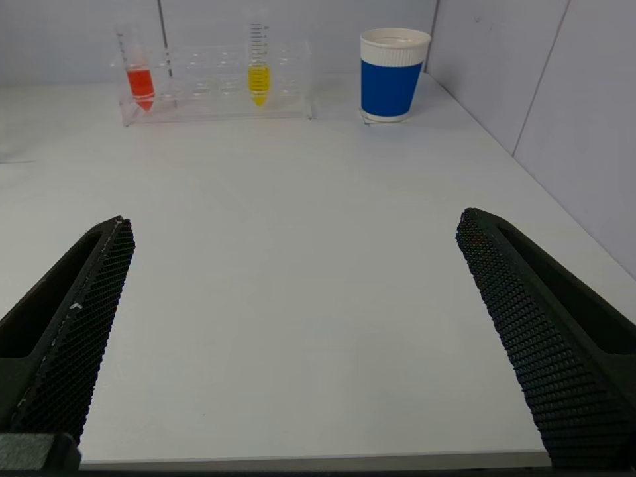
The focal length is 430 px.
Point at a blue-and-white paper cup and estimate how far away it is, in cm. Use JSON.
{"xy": [395, 47], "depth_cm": 45.3}
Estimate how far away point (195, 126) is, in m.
0.526
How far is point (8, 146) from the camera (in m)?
0.502
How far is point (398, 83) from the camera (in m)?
0.480
